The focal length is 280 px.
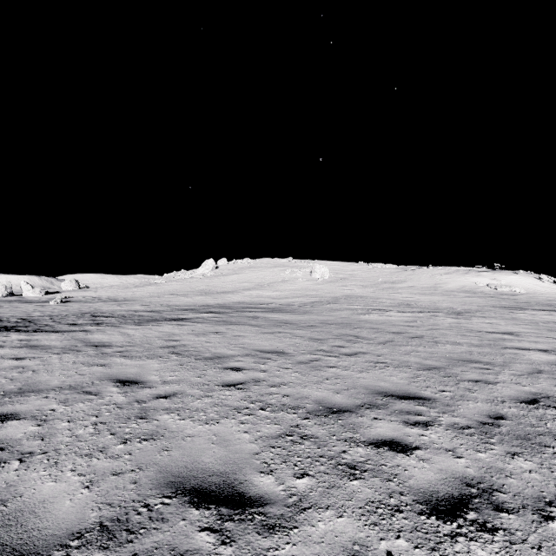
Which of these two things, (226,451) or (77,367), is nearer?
(226,451)

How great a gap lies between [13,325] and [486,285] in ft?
139

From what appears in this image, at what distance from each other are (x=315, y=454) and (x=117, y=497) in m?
2.21

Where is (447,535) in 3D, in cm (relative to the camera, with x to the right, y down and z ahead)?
(148, 224, 242)

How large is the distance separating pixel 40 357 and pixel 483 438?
10.1m

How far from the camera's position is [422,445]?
3.79 m

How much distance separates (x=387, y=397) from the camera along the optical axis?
5.39 metres

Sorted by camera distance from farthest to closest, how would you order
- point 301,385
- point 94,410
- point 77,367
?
point 77,367 > point 301,385 > point 94,410

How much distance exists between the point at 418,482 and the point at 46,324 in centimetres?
1645

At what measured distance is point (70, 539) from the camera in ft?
7.56

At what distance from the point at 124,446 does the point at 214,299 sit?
26.6 meters

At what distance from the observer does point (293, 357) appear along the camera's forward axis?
8.09 m

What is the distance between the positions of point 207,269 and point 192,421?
5242 cm

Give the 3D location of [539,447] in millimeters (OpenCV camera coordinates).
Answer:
(3556, 2314, 3787)

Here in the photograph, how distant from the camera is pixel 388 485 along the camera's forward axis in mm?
3012

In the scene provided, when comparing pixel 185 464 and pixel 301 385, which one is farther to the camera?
pixel 301 385

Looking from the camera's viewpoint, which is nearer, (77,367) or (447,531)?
(447,531)

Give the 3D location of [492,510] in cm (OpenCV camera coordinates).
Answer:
(208, 226, 270)

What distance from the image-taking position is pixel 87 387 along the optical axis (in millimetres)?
5527

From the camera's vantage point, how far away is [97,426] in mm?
4070

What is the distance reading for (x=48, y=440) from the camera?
3.70m

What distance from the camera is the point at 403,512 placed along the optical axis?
2.66m

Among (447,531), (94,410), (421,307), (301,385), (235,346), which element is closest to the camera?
(447,531)
